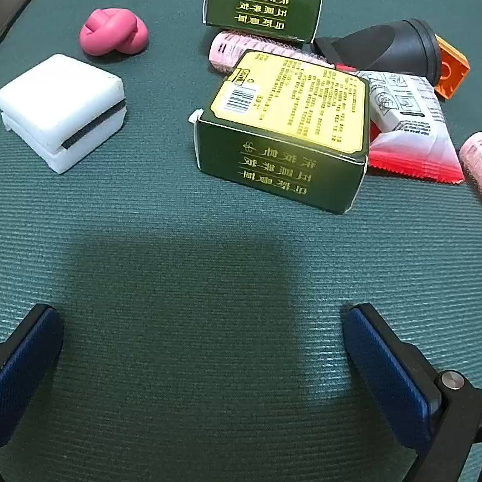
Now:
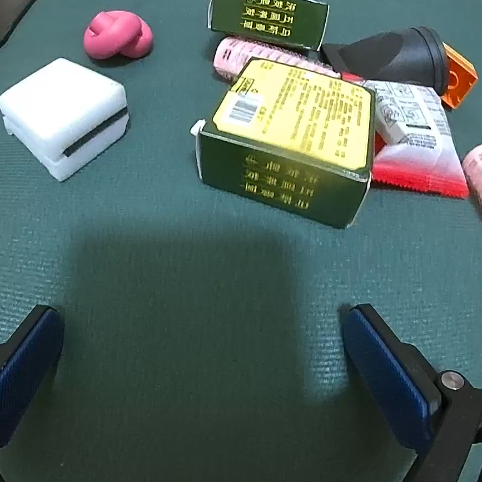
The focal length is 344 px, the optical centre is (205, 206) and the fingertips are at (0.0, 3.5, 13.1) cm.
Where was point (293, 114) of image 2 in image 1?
[289, 101]
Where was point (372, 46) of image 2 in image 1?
[365, 39]
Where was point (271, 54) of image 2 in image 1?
[265, 47]
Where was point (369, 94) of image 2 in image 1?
[363, 83]
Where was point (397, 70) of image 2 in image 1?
[390, 61]
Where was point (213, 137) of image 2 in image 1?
[211, 124]
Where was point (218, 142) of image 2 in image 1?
[216, 129]
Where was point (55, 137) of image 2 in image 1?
[54, 130]
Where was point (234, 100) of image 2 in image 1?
[231, 90]
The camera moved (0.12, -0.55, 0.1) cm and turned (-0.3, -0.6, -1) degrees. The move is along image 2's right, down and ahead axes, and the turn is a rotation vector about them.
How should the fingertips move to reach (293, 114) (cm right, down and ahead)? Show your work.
Same point in image 1: (289, 101)
Lens distortion: small
Without the rotation = (289, 101) rotated by (0.3, 0.6, 1) degrees = (295, 100)
Parallax in y = 100 - 114 = -14 px
Pixels from centre = 100 - 206 = -106 px
Depth = (focal length * move down - pixels from centre * move ahead) / parallax = (344 * (-0.55) - (-106) * 0.1) / (-14) = (-189.2 - (-10.6)) / (-14) = -178.6 / (-14) = 12.8 cm
Right of the camera ~ 3.4 cm
Down from the camera ~ -3.6 cm
From the fingertips = (right, down, depth) - fingertips = (3.4, -3.6, 12.8) - (0.0, 3.5, 13.1) = (3.4, -7.1, -0.3) cm
Is that point where the fingertips would close? no
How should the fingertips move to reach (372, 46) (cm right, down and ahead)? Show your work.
Same point in image 1: (365, 39)
Lens distortion: too large to triangulate
Estimated depth ~ 16.9 cm
Right of the camera ~ 9.9 cm
Down from the camera ~ -9.4 cm
From the fingertips = (right, down, depth) - fingertips = (9.9, -9.4, 16.9) - (0.0, 3.5, 13.1) = (9.9, -12.9, 3.8) cm
Is that point where the fingertips would close? no
